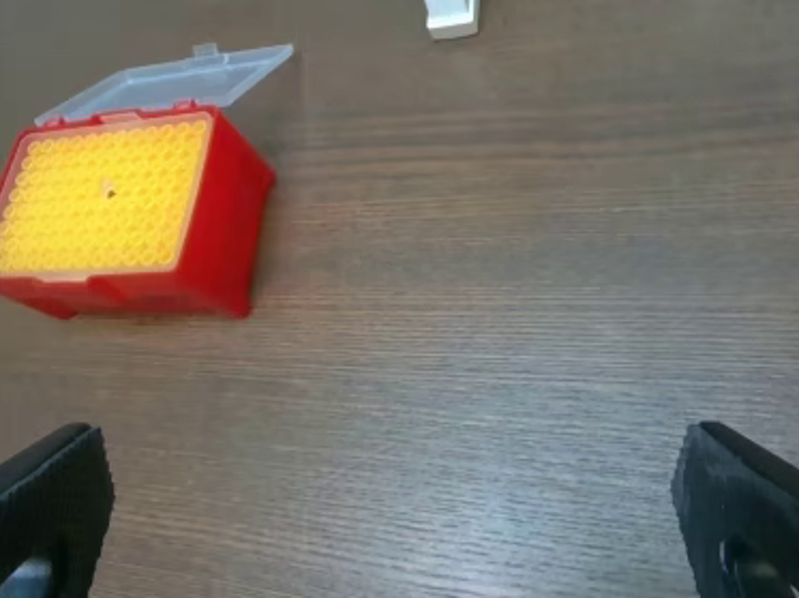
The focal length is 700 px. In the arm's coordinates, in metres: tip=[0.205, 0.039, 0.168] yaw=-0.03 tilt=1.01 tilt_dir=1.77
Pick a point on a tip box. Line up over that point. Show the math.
Tip box: pixel (127, 213)
Where the gripper would land: (558, 523)
Gap right in the picture ≈ -0.172 m
Gap up in the picture ≈ 0.122 m
Picture right, in the arm's axes = (cos(yaw), sin(yaw)) = (cos(-0.03), sin(-0.03)) = (1.000, -0.030)
Picture up, in the arm's axes = (-sin(yaw), cos(yaw)) = (0.030, 1.000)
Move = gap right × picture right + gap up × picture up = -0.172 × (1.000, -0.030) + 0.122 × (0.030, 1.000) = (-0.168, 0.127) m
Target = tip + move = (0.205, 0.039) + (-0.168, 0.127) = (0.037, 0.166) m
Length of the move = √((-0.168)² + 0.127²) = 0.211 m
Lined up to begin with (within 0.02 m)? 0.211 ≥ 0.02, so no
